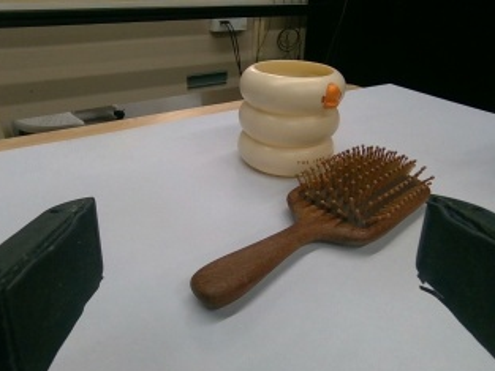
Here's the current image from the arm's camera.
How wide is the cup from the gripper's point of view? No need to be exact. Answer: 10 cm.
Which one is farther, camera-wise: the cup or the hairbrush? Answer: The cup.
